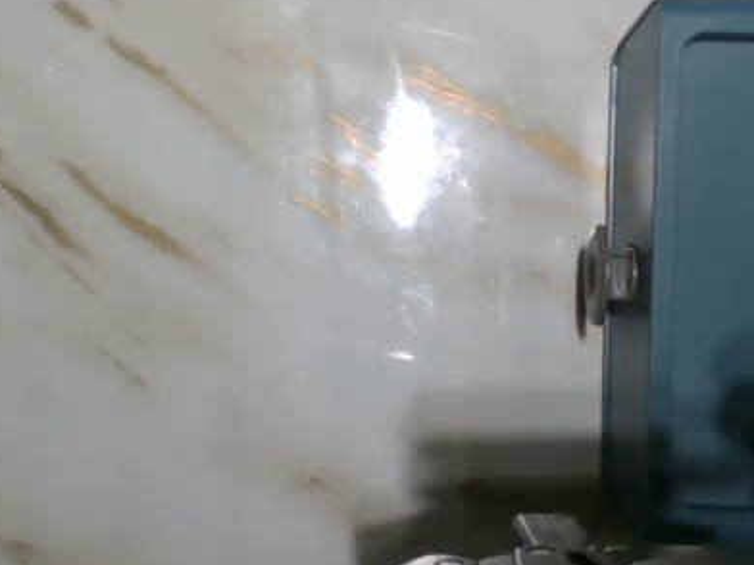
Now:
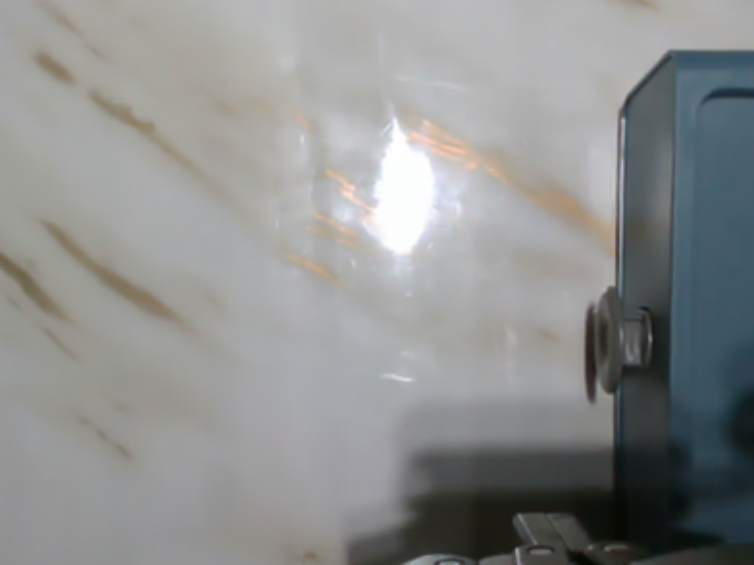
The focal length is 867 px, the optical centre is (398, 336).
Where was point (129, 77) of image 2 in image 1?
[144, 24]
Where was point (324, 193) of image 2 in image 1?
[328, 136]
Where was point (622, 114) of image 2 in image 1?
[614, 62]
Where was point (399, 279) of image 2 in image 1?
[400, 220]
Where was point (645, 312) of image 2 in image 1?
[631, 248]
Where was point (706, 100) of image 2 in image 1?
[690, 43]
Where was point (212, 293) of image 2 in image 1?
[222, 231]
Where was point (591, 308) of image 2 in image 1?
[582, 250]
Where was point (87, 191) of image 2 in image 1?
[103, 133]
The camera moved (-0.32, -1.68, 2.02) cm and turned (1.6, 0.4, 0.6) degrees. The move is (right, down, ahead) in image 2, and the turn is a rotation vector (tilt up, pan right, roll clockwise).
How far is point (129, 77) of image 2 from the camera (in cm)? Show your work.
Same point in image 1: (144, 24)
Lens distortion: small
Without the rotation = (144, 24) rotated by (-1.6, -0.4, -0.6) degrees = (137, 53)
Shift in y = 53 - 77 = -24 px
Pixels from centre = 53 - 336 = -283 px
Depth = (focal length × move down - pixels from centre × move ahead) / shift = (867 × (-1.68) - (-283) × 2.02) / (-24) = (-1456.56 - (-571.66)) / (-24) = -884.9 / (-24) = 36.9 cm
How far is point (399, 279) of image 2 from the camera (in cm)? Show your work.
Same point in image 1: (400, 220)
Lens distortion: small
Without the rotation = (400, 220) rotated by (-1.6, -0.4, -0.6) degrees = (393, 245)
Shift in y = 245 - 279 = -34 px
Pixels from centre = 245 - 336 = -91 px
Depth = (focal length × move down - pixels from centre × move ahead) / shift = (867 × (-1.68) - (-91) × 2.02) / (-34) = (-1456.56 - (-183.82)) / (-34) = -1272.74 / (-34) = 37.4 cm
